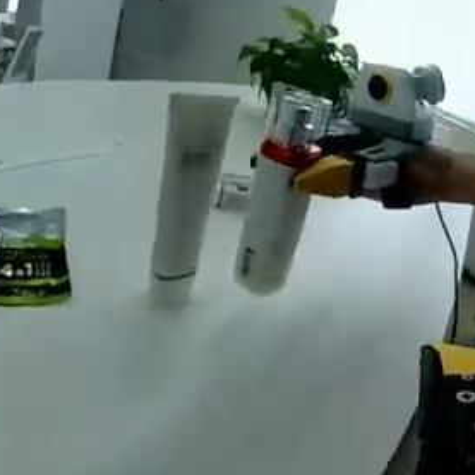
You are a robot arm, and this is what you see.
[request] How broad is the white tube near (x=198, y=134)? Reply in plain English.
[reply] roughly 0.040 meters
